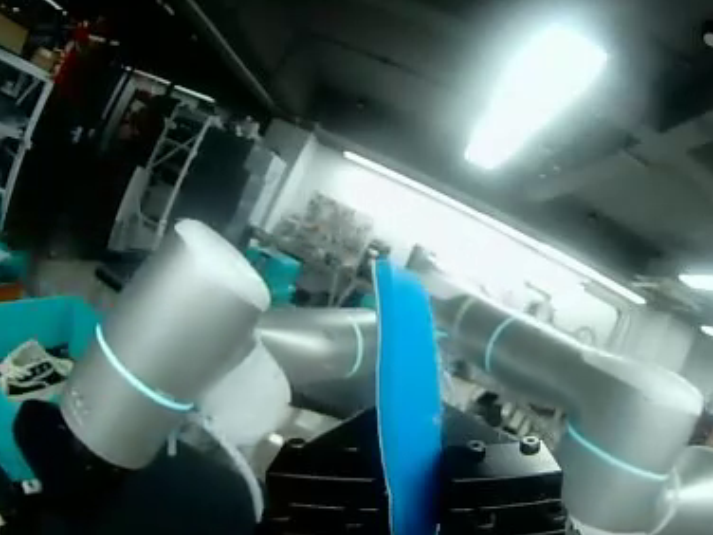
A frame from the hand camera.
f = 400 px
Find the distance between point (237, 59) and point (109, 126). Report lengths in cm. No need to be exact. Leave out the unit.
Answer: 190
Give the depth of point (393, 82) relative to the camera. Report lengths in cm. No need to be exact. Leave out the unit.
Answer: 414
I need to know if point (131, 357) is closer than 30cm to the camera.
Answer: yes
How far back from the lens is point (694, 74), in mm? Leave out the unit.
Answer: 1701
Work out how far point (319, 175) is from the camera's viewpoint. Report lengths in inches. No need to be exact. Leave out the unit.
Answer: 225
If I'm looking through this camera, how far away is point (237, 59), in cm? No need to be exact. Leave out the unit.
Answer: 457
